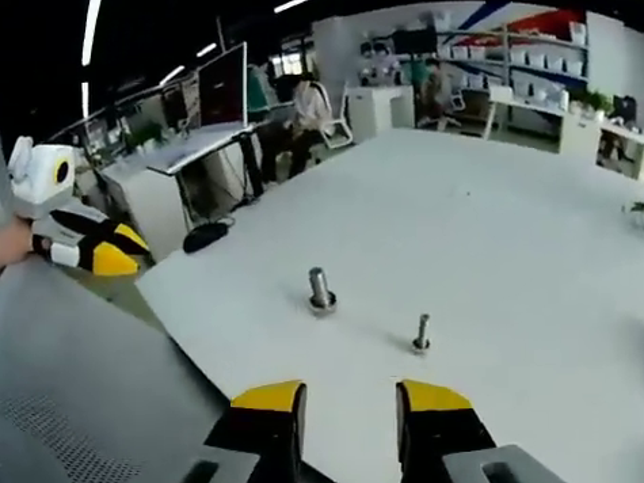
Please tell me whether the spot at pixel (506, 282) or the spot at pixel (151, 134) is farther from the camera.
The spot at pixel (151, 134)
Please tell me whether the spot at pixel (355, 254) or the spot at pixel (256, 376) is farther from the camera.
The spot at pixel (355, 254)
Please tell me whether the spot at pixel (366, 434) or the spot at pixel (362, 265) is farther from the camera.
The spot at pixel (362, 265)
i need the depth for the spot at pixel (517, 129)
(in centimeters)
About 403.9 cm
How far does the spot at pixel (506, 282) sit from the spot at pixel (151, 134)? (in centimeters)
About 511.1 cm
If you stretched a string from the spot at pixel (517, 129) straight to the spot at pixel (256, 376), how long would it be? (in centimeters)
About 562.8 cm
